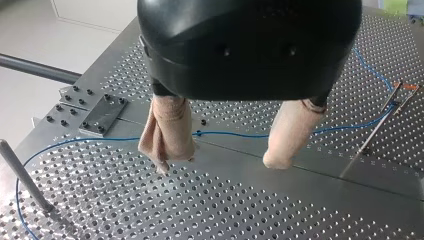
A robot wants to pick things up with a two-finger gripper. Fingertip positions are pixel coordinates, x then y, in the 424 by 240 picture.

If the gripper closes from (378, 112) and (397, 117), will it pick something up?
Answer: Yes

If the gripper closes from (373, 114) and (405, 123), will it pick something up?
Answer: Yes

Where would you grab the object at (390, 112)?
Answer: [[376, 107], [398, 114]]

